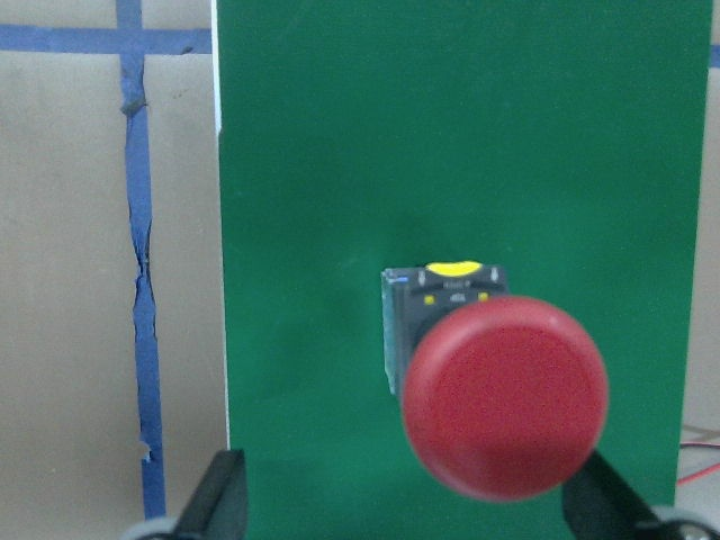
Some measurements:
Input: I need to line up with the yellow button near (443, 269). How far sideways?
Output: Right 1.1 cm
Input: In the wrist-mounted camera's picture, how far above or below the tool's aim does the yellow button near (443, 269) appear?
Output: Up 5.9 cm
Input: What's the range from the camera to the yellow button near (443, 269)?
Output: Around 14.4 cm
